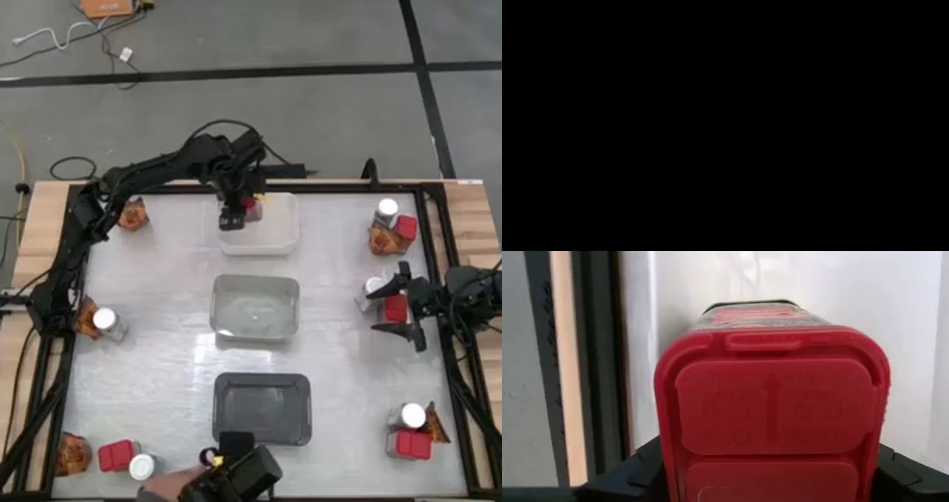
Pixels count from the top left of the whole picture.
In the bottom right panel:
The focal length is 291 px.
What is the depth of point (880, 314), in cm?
15.9
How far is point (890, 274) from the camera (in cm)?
15.7
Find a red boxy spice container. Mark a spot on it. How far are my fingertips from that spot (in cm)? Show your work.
Where the fingertips would meet: at (753, 431), depth ≈ 11.0 cm
Red boxy spice container: at (771, 431), depth ≈ 5.7 cm
Ahead = object depth - fingertip depth = 5.7 - 11.0 = -5.3 cm
Right of the fingertips ≈ -0.1 cm
Down from the fingertips ≈ -0.9 cm
Straight-line distance = √(ahead² + right² + down²) = √((-5.3)² + (-0.1)² + (-0.9)²) = 5.4 cm
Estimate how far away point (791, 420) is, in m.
0.055
